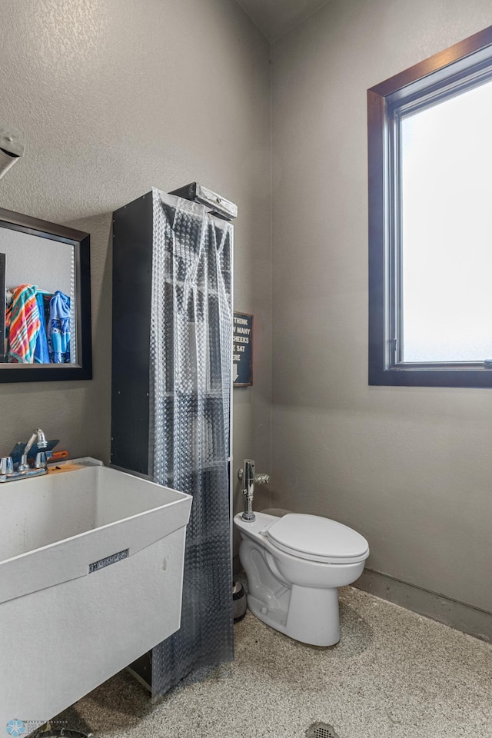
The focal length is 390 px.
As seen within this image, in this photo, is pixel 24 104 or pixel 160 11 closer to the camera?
pixel 24 104

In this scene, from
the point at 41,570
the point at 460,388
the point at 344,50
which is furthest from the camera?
the point at 344,50

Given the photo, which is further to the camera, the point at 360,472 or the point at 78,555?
the point at 360,472

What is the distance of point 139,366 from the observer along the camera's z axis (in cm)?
137

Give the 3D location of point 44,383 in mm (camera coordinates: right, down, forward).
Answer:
(-692, 49, 1323)

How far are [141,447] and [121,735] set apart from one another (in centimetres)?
85

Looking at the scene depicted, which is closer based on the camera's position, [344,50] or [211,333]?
[211,333]

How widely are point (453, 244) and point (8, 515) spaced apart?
2.08 metres

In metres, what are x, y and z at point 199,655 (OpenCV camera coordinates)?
(-0.17, 1.06, 1.43)

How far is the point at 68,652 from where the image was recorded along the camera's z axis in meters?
0.84

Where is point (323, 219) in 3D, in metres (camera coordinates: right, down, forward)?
(0.43, -0.83, 2.15)

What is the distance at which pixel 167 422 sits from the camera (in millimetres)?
1353

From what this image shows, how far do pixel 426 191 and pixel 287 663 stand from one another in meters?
2.17

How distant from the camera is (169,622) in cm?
107

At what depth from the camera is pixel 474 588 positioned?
166 centimetres

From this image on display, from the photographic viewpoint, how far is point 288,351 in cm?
230

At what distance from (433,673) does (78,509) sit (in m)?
1.45

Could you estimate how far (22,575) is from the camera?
0.75 metres

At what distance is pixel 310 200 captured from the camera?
2.21 meters

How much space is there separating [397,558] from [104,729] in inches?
54.2

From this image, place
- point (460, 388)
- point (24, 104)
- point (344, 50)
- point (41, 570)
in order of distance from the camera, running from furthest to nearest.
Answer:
point (344, 50)
point (460, 388)
point (24, 104)
point (41, 570)

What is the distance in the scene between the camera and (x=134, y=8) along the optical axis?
160cm

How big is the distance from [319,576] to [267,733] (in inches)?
19.9
